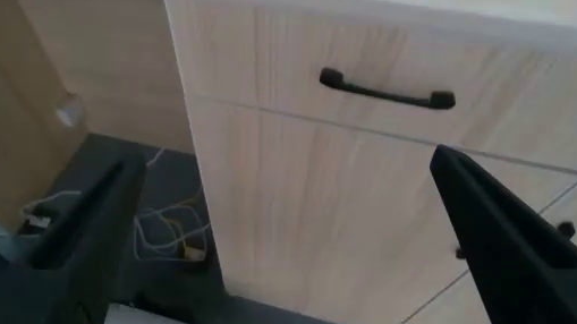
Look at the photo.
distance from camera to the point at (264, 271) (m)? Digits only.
0.939
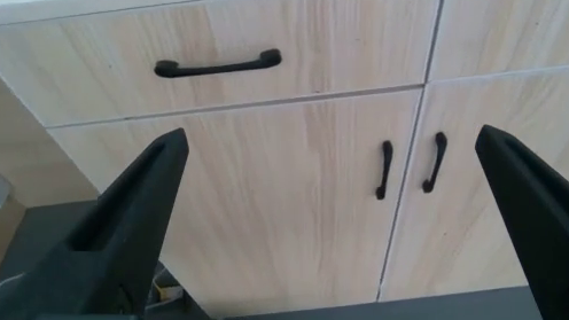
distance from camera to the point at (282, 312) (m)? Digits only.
1.116
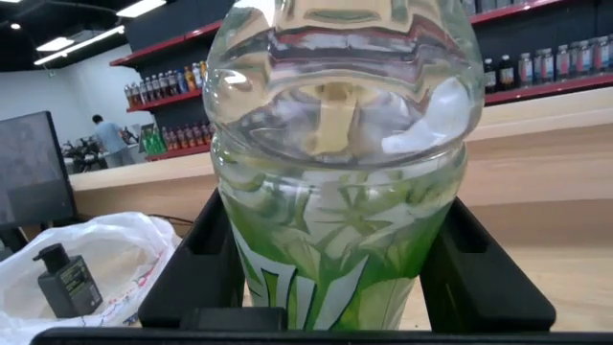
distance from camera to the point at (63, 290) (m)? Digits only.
0.511
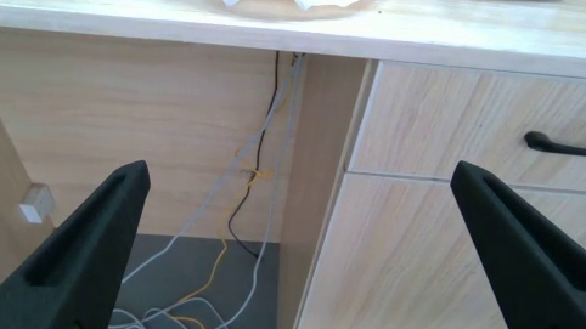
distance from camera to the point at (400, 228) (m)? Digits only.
0.501
